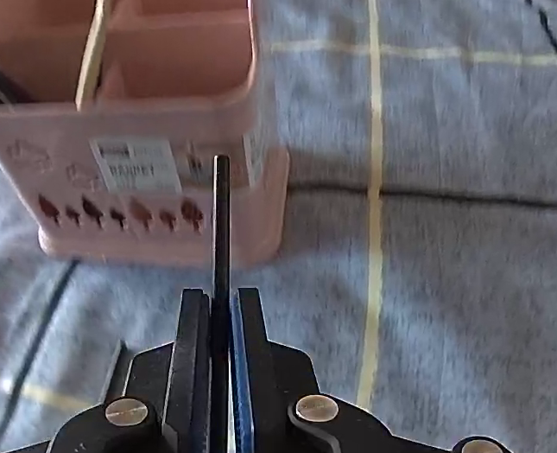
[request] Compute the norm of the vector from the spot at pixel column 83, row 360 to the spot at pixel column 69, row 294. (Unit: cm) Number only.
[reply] 4.4
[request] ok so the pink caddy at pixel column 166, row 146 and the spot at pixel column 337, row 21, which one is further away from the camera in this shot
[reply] spot at pixel column 337, row 21
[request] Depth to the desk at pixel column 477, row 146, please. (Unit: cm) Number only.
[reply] 32.6
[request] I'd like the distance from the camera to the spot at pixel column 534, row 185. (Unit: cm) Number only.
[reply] 30.3
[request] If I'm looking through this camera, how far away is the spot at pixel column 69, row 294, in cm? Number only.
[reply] 28.1
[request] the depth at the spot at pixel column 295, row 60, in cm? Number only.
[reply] 40.6
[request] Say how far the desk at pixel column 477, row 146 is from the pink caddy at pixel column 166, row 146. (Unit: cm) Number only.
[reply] 20.4
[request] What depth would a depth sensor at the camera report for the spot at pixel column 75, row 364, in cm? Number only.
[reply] 25.4
